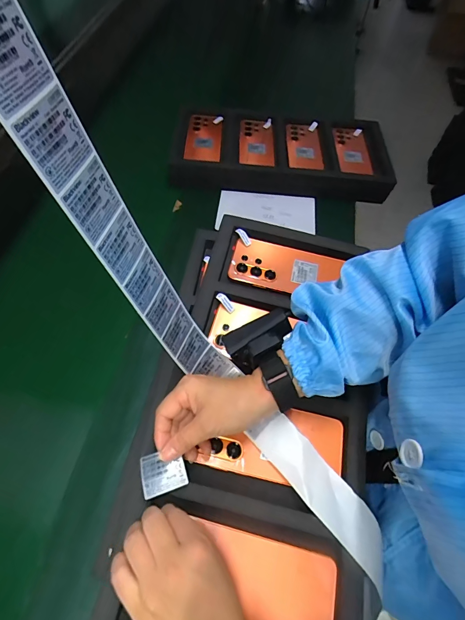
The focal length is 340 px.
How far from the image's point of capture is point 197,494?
316 millimetres

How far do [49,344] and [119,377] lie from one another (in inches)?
4.48

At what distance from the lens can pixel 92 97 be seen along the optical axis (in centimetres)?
162.1

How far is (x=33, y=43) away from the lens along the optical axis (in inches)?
5.86

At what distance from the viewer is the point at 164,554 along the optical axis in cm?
25.1

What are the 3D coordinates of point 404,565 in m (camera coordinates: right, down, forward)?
(0.166, 0.246, 0.324)

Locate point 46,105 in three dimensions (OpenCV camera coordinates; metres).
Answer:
(-0.088, -0.097, 0.159)

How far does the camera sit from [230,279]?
17.91 inches

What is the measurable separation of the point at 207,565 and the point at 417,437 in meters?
0.177

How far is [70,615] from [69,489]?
0.455ft

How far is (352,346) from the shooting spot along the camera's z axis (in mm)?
301

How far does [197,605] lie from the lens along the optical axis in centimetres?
23.5

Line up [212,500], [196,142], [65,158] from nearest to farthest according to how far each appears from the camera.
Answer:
[65,158]
[212,500]
[196,142]

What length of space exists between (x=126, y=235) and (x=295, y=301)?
17.4 centimetres

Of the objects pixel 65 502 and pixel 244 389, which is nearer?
pixel 244 389

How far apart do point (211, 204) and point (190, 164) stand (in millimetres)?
98

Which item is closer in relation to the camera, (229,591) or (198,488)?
(229,591)

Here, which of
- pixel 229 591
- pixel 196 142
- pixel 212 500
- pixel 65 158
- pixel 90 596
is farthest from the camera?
pixel 196 142

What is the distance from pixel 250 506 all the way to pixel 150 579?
0.107 metres

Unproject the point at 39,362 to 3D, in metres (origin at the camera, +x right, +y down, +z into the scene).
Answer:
(-0.289, 0.078, 0.502)

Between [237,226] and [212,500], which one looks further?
[237,226]

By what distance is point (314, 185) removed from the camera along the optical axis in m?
0.717

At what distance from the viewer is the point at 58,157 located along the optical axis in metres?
0.169
